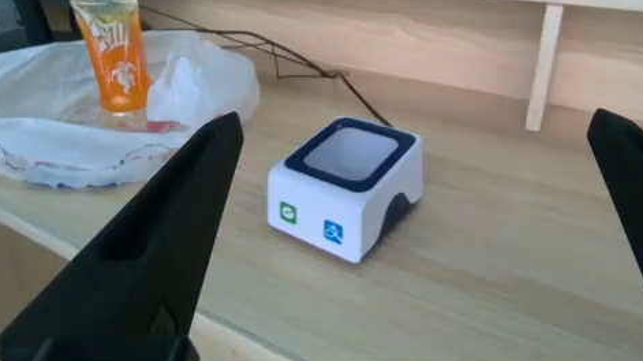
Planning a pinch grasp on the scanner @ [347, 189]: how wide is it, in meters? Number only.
0.110
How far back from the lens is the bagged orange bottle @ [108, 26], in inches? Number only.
20.2
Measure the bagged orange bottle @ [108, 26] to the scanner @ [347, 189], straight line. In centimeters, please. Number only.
38.6
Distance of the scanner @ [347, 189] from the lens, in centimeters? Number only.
33.4
